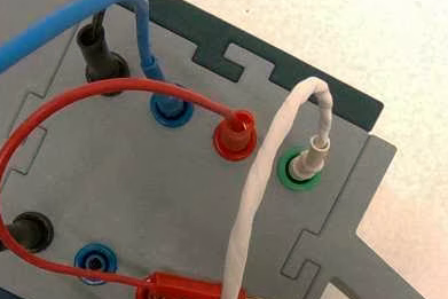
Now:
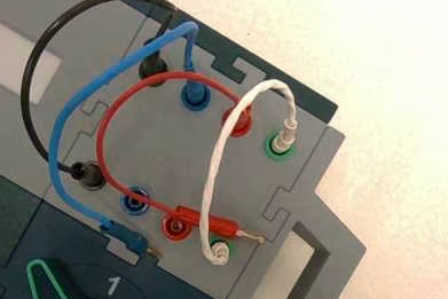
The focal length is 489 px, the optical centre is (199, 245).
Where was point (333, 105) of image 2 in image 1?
[377, 105]
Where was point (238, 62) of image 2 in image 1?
[232, 50]
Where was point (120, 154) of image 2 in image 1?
[68, 197]
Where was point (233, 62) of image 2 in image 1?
[224, 51]
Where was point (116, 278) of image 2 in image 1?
out of view
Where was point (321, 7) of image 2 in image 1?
out of view
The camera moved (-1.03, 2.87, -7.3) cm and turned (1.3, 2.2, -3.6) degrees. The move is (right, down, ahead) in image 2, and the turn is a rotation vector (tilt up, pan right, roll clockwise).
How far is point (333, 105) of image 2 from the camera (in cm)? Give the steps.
Same point in image 1: (377, 105)
Lens distortion: small
With the camera's turn undone = (377, 105) rotated by (-1.3, -2.2, 3.6) degrees = (363, 129)
Shift in x = 363 - 333 = 30 px
Pixels from centre = 363 - 199 = 164 px
Depth = (focal length · move right - pixels from centre · move ahead) / shift = (489 · (-1.03) - 164 · (-7.3)) / 30 = (-503.67 - (-1197.2)) / 30 = 693.53 / 30 = 23.1 cm
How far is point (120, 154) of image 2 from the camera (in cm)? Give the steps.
Same point in image 1: (68, 197)
Lens distortion: small
With the camera's turn undone = (68, 197) rotated by (-1.3, -2.2, 3.6) degrees = (51, 199)
Shift in x = 51 - 120 = -69 px
Pixels from centre = 51 - 199 = -148 px
Depth = (focal length · move right - pixels from centre · move ahead) / shift = (489 · (-1.03) - (-148) · (-7.3)) / (-69) = (-503.67 - 1080.4) / (-69) = -1584.07 / (-69) = 23.0 cm
